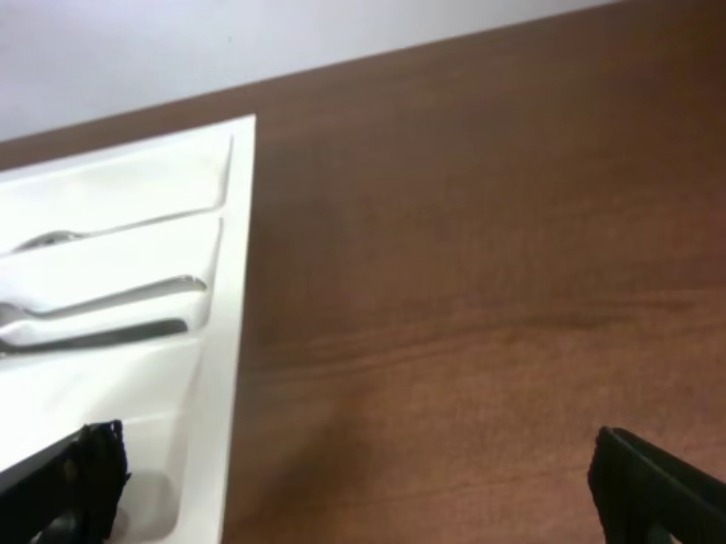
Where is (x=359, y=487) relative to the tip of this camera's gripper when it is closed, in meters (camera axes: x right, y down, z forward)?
(0.000, 0.073, 0.150)

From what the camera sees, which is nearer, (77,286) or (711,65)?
(77,286)

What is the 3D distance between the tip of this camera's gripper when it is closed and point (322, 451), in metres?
0.178

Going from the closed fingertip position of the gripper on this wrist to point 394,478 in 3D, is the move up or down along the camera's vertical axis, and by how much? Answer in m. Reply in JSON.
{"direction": "down", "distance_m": 0.069}

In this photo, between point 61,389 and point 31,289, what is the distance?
4.19 inches

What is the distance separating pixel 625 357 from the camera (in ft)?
0.881

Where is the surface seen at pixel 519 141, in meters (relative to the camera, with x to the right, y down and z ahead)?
(0.133, -0.111, 0.419)

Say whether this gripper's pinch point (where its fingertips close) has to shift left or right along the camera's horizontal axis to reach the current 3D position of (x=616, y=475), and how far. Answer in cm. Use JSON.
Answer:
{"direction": "right", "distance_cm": 4.7}

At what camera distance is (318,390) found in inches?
11.30

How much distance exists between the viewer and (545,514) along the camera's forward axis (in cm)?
22.3

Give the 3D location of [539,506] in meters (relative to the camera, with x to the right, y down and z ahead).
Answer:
(0.081, 0.108, 0.225)

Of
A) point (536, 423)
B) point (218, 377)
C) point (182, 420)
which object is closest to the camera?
point (218, 377)

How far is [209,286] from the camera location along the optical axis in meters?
0.345

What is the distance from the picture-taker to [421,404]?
0.270 metres

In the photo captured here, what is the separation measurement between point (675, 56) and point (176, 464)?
546 mm

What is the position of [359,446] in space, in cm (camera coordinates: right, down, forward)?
(-0.2, 9.2, 26.0)

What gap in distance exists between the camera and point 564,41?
1.743ft

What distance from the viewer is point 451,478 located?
0.789 ft

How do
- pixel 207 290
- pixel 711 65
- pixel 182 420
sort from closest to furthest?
1. pixel 182 420
2. pixel 207 290
3. pixel 711 65

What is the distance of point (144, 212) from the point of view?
1.424 feet

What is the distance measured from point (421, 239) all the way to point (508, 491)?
18.2 centimetres

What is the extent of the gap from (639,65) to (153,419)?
1.688 ft

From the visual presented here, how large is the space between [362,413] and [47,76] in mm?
538

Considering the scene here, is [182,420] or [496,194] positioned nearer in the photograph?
[182,420]

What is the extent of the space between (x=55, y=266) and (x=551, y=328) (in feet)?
1.086

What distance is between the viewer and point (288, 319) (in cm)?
32.8

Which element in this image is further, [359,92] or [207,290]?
[359,92]
